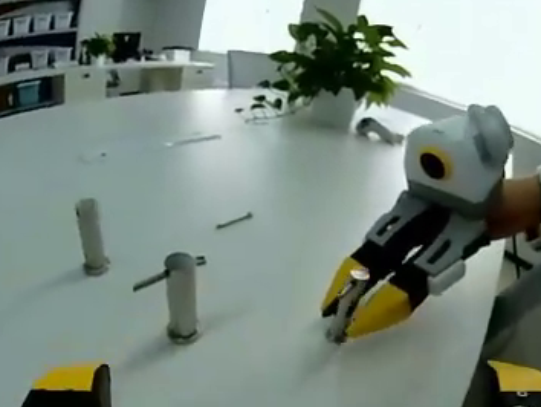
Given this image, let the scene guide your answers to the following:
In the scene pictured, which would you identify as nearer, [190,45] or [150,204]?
[150,204]

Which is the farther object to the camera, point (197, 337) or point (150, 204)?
point (150, 204)

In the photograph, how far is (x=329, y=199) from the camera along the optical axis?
0.46 meters

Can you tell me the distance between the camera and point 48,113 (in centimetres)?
74.3

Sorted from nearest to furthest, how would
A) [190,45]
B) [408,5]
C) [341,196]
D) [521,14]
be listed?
1. [341,196]
2. [521,14]
3. [408,5]
4. [190,45]

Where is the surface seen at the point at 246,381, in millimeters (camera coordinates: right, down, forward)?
(-17, 114, 185)

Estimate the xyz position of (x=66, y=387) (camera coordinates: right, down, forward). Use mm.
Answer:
(-65, 55, 73)

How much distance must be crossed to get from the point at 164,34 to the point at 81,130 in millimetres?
4981

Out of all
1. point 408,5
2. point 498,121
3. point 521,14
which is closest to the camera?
point 498,121

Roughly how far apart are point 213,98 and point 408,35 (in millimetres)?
1953

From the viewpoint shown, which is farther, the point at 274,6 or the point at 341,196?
the point at 274,6

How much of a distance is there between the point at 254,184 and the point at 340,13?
8.853ft

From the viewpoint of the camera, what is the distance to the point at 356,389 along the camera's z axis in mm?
187

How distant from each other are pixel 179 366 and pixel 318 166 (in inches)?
18.11

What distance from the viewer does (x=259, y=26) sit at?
333.2 cm

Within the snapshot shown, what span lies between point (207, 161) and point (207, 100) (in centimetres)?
60.9

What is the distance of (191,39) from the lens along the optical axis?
4.19 meters

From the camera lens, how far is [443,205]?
0.756 ft

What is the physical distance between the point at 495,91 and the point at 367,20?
170.0 cm

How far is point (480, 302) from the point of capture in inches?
11.15

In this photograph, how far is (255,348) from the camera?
8.34 inches

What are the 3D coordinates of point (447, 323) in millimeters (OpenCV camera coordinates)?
(162, 109, 251)

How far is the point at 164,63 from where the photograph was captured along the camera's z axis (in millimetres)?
3061
